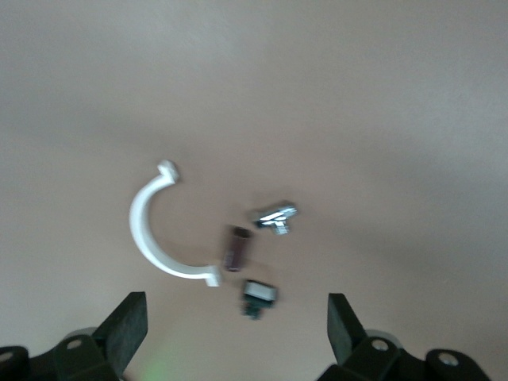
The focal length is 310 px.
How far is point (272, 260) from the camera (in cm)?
46.1
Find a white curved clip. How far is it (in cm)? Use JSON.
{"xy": [140, 223], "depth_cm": 45.5}
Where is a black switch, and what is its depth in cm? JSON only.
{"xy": [259, 298], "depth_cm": 45.3}
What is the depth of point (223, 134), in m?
0.41
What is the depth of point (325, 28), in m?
0.36
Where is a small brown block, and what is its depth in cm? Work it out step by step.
Location: (236, 248)
Edge pixels: (230, 272), (242, 228)
Size in the image = sqrt((242 - 230)^2 + (272 - 228)^2) = 46 px
True size ≈ 6.6 cm
Depth = focal length * true size / size in the image = 310 * 6.6 / 46 = 44.5 cm
